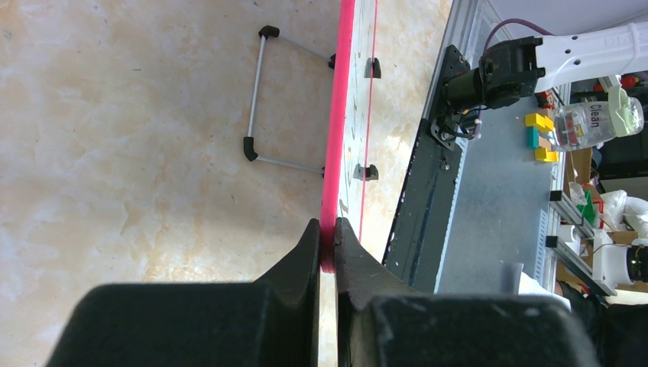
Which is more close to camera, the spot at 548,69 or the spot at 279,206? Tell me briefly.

the spot at 279,206

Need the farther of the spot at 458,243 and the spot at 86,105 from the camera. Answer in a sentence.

It's the spot at 458,243.

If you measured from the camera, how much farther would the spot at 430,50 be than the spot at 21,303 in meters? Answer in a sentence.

I'd say 0.348 metres.

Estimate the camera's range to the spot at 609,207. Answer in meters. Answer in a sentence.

That's 2.823 metres.

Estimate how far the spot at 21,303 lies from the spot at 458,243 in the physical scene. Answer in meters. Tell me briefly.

0.558 metres or so.

